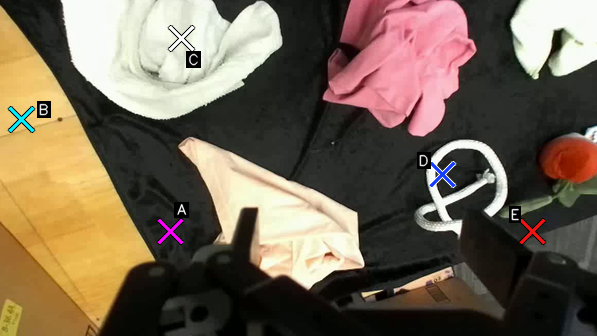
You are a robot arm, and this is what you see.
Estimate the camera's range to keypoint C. 43.8 centimetres.
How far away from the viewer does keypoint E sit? 72.7 centimetres.
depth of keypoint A 55.4 centimetres.
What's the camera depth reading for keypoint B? 45.4 centimetres.
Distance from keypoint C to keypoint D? 44.8 centimetres.
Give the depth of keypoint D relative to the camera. 62.5 centimetres.
